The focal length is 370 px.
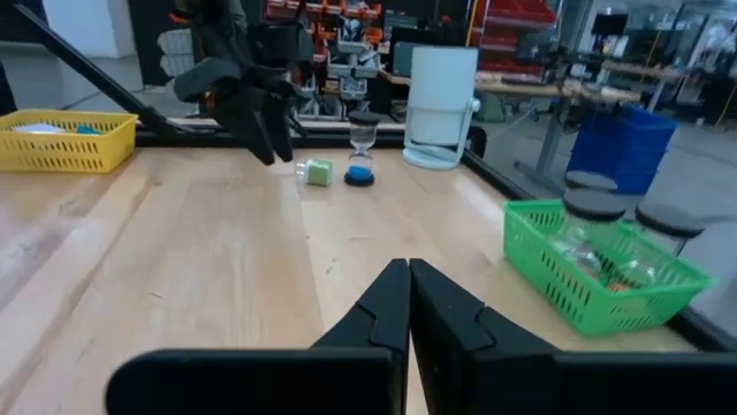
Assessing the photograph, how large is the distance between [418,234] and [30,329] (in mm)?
349

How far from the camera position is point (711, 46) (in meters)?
4.088

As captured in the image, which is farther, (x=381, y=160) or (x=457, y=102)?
(x=381, y=160)

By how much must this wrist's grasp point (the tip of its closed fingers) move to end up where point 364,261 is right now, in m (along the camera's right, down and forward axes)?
(-0.018, 0.034, 0.270)

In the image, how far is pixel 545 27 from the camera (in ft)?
11.627

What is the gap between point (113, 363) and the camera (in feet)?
0.811

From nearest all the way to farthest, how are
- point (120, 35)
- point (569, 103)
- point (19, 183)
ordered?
point (19, 183) → point (569, 103) → point (120, 35)

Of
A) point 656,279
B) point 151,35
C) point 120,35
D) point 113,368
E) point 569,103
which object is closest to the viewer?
point 113,368

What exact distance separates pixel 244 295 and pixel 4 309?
17.3 centimetres

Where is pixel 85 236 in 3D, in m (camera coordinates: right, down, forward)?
(-0.287, 0.027, 0.372)

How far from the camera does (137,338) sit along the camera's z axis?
0.267 metres

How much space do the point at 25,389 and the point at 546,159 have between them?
3026mm

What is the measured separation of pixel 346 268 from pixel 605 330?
230mm

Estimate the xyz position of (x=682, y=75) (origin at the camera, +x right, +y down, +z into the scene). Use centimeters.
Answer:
(354.5, -152.9, 423.0)

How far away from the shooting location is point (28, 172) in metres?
0.490

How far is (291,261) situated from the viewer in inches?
14.50

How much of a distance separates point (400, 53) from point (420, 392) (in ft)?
6.773

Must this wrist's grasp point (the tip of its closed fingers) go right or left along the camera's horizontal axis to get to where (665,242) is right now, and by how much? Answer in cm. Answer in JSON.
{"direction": "right", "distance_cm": 22.9}

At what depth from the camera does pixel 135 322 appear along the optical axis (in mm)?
280

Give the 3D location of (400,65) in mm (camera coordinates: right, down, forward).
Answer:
(160, -806, 2087)

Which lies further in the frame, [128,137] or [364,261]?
[128,137]

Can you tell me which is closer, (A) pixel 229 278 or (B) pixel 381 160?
(A) pixel 229 278

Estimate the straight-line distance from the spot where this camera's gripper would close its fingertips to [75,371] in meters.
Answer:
0.256

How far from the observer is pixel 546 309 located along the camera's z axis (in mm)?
335

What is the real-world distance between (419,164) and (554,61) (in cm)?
277.6

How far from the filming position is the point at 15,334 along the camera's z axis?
0.856ft

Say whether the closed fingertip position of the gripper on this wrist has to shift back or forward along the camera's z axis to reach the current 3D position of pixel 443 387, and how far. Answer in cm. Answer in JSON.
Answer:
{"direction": "back", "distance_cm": 3.9}
